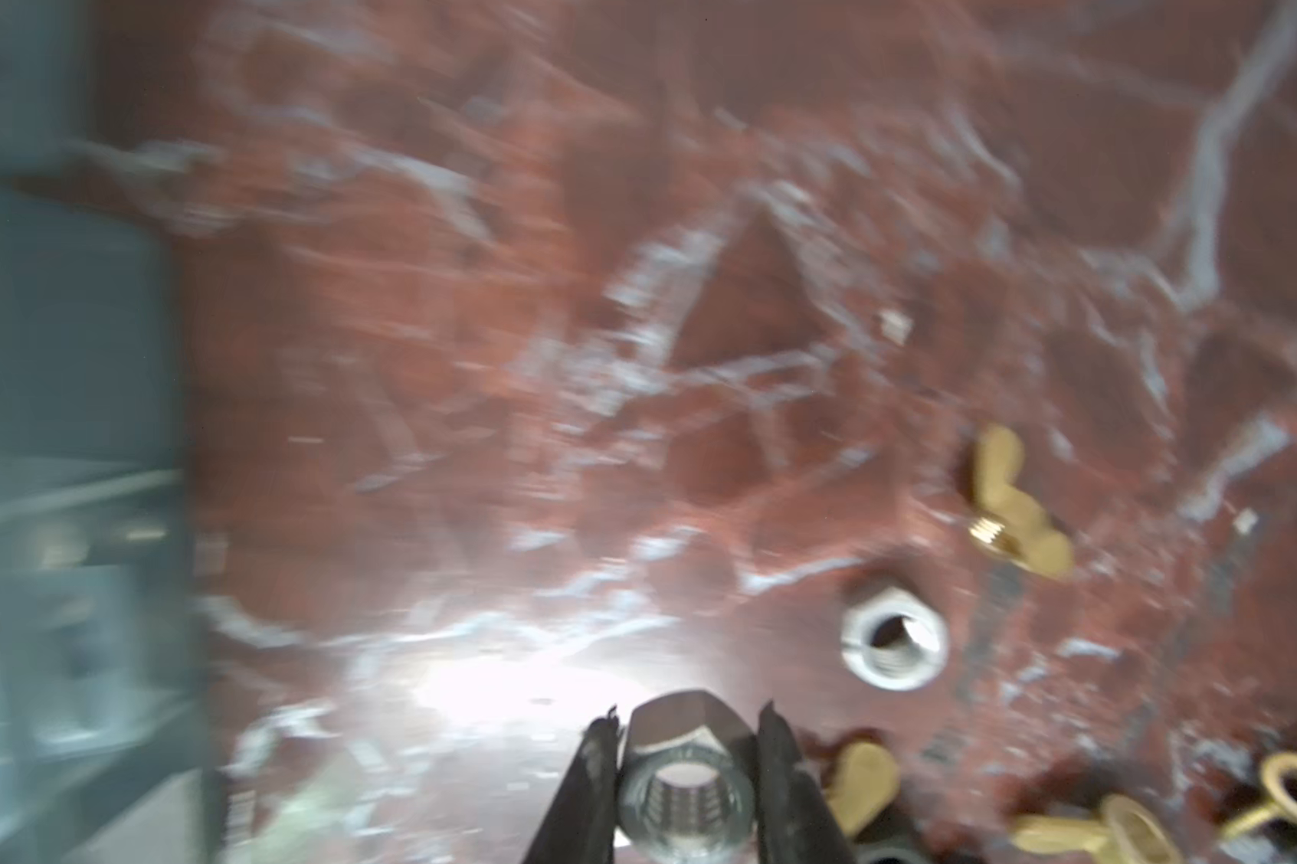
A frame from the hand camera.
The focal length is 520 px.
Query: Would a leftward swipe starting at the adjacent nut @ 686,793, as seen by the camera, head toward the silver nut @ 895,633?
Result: no
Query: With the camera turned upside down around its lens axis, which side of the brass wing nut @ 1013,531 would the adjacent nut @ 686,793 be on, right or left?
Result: right
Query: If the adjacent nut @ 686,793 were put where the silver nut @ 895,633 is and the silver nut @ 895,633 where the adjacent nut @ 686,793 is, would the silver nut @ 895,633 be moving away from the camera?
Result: no
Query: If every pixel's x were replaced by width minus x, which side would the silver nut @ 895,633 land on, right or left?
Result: left
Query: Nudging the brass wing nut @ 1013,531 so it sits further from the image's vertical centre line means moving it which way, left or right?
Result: right
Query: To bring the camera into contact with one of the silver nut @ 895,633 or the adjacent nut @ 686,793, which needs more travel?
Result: the silver nut
